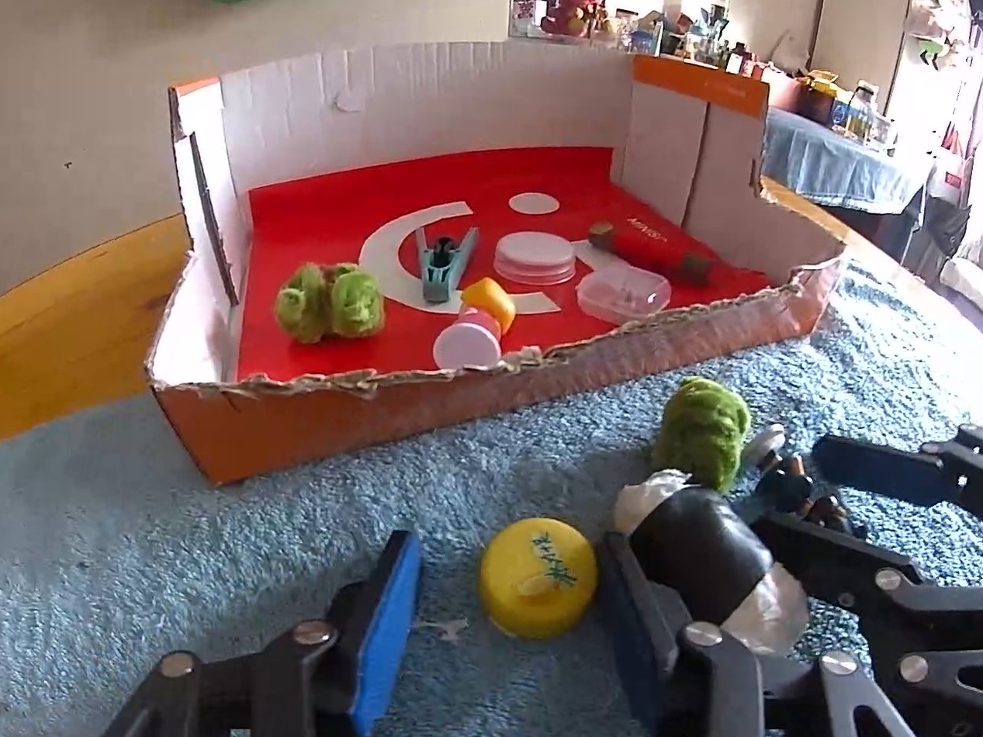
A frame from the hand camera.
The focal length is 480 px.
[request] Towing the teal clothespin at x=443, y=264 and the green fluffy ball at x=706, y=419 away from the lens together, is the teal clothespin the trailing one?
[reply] no
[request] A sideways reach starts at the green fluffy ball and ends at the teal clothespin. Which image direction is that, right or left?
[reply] left
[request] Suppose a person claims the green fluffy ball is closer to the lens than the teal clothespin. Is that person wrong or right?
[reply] right
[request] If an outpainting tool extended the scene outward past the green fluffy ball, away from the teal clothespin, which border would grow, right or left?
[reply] right
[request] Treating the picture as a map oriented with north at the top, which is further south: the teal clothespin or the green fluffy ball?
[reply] the green fluffy ball
